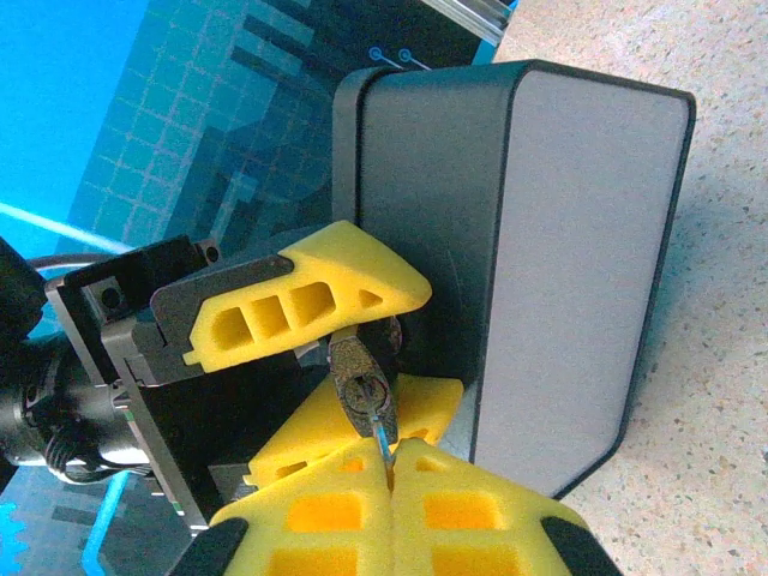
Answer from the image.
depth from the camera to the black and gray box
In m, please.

0.133 metres

